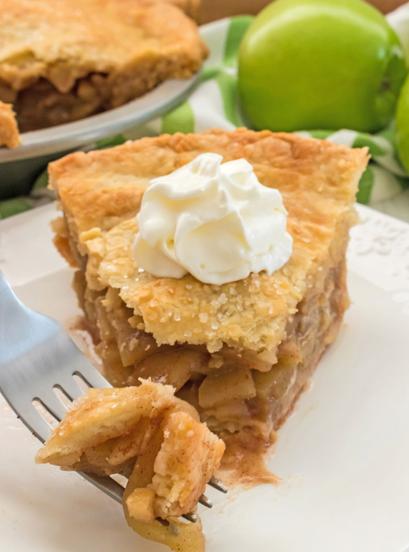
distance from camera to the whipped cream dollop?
26 centimeters.
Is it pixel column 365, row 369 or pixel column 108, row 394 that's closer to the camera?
Pixel column 108, row 394.
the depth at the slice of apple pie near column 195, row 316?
26 centimeters.
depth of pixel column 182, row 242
26 centimeters.
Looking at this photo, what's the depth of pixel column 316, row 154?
31 centimeters.
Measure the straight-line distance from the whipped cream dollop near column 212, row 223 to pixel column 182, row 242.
1 centimeter.
